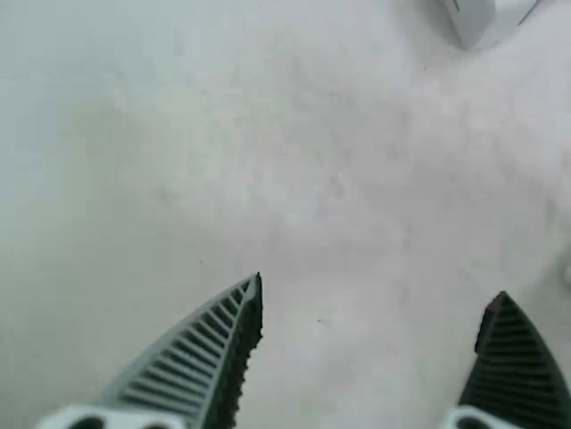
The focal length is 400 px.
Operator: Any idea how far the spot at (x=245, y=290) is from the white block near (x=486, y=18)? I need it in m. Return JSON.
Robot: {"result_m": 0.140}
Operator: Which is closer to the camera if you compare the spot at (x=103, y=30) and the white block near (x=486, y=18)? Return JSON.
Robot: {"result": "white block near (x=486, y=18)"}
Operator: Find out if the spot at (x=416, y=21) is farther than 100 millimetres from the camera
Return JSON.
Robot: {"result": true}
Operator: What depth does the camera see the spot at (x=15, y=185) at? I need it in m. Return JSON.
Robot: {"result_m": 0.199}
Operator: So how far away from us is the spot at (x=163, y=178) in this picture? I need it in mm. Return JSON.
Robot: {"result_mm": 189}
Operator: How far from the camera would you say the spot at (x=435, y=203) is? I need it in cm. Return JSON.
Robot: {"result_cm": 16.9}
